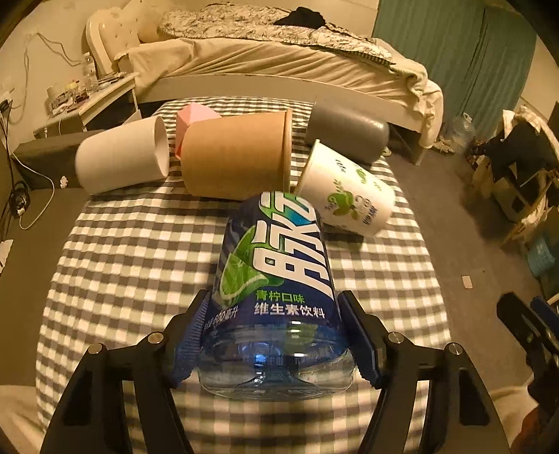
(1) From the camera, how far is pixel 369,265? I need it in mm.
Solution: 188
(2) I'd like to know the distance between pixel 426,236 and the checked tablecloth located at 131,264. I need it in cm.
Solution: 115.8
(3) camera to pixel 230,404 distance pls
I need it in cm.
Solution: 10.9
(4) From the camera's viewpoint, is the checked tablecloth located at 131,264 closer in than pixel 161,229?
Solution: Yes
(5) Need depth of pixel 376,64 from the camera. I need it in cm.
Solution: 84.6
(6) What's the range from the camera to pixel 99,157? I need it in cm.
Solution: 15.8
